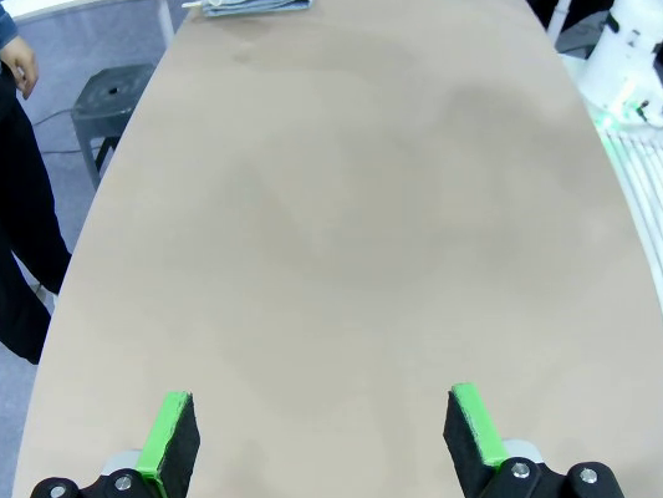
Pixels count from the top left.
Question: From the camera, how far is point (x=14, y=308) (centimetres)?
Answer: 81.0 cm.

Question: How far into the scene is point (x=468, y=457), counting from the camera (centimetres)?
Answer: 11.0 cm.

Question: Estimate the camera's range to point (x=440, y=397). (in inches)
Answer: 13.1 in.

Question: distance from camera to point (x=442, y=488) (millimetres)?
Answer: 293 mm.

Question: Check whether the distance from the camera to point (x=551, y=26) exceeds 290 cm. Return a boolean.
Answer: False

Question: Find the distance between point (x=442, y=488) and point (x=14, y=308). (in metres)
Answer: 0.934 m.

